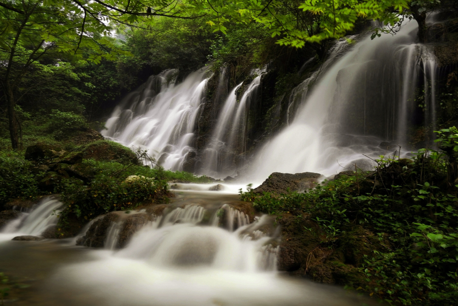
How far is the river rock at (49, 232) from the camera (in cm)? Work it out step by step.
Opposite edges: (40, 234), (56, 234)
Actual size ≈ 33.9 cm
Size in the image = 56 - 40 = 16 px
Focal length ≈ 260 px
Distance = focal length × actual size / size in the image = 260 × 33.9 / 16 = 550.9 cm
